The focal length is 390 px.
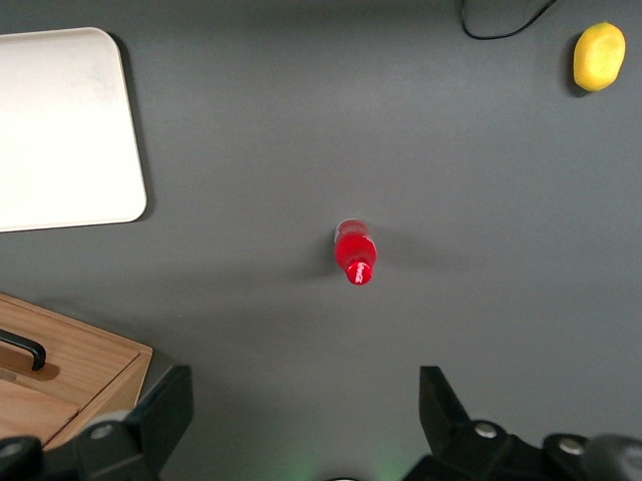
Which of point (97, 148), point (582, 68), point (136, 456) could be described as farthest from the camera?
point (97, 148)

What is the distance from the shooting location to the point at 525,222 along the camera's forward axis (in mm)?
587

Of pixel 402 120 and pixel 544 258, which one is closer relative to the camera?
pixel 402 120

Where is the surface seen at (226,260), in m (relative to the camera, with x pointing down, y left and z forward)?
(0.030, 0.155, 0.603)

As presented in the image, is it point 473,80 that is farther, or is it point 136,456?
point 473,80

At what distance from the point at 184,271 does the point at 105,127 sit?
9.40 inches

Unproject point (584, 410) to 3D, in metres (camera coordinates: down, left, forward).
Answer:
(0.293, -0.447, 0.661)

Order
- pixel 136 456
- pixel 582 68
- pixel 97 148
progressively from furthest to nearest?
pixel 97 148 → pixel 582 68 → pixel 136 456

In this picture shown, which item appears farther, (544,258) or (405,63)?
(544,258)

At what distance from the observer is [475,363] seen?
64.2cm

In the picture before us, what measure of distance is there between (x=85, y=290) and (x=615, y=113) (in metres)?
0.847

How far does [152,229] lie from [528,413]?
27.40 inches

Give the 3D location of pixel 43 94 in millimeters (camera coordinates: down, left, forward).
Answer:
(-210, 404, 548)

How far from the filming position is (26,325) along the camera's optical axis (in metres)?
0.573

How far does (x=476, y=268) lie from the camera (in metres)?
0.604

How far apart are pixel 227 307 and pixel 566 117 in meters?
0.584

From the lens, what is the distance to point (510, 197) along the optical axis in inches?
22.78

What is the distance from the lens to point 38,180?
1.888 ft

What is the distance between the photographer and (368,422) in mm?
669

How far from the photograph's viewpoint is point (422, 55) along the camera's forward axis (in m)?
0.534

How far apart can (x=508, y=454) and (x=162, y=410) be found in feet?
0.317

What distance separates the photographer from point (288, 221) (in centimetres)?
58.9

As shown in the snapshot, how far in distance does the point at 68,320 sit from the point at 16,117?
31.6cm
